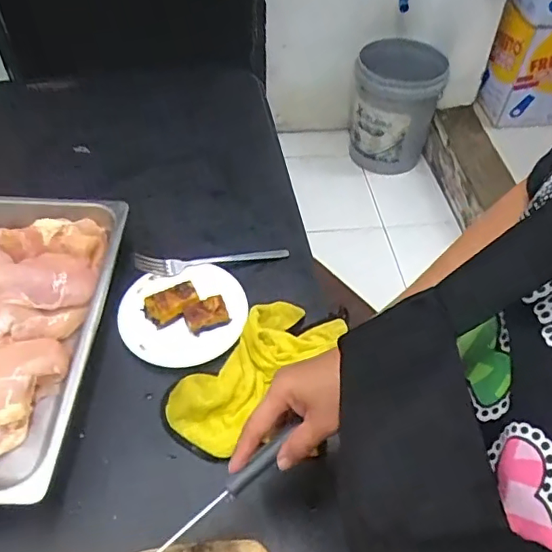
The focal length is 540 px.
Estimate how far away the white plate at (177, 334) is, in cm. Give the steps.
Endpoints: (117, 316), (248, 316)
Physical size ≈ 15.6 cm
Size in pixels = 248 − 117 = 131 px
Distance = focal length × physical size ÷ size in pixels = 540 × 15.6 ÷ 131 = 64.3 cm
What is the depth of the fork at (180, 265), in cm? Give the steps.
Endpoints: (133, 260), (287, 257)
Physical size ≈ 19.9 cm
Size in pixels = √((287 − 133)² + (260 − 257)²) = 154 px
Distance = focal length × physical size ÷ size in pixels = 540 × 19.9 ÷ 154 = 69.8 cm
